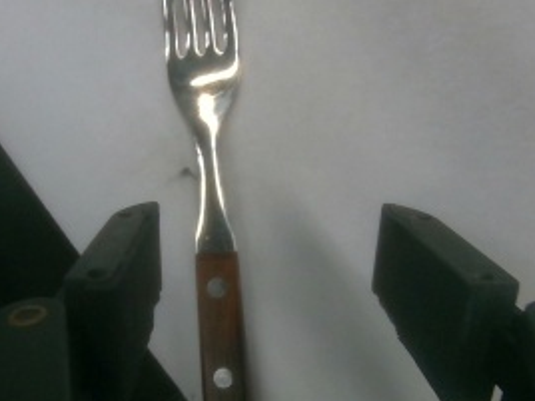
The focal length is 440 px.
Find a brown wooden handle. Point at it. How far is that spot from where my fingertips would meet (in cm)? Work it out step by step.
Where the fingertips would meet: at (263, 229), depth: about 11.2 cm
Brown wooden handle: at (218, 282), depth: about 13.8 cm
Ahead = object depth - fingertip depth = 13.8 - 11.2 = 2.6 cm
Right of the fingertips: about -1.2 cm
Down from the fingertips: about 1.8 cm
Straight-line distance = sqrt(ahead^2 + right^2 + down^2) = sqrt(2.6^2 + (-1.2)^2 + 1.8^2) = 3.4 cm
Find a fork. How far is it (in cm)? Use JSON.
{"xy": [202, 56], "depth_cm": 14.5}
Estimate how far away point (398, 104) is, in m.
0.139
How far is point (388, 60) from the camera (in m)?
0.140
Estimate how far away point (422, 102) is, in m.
0.138
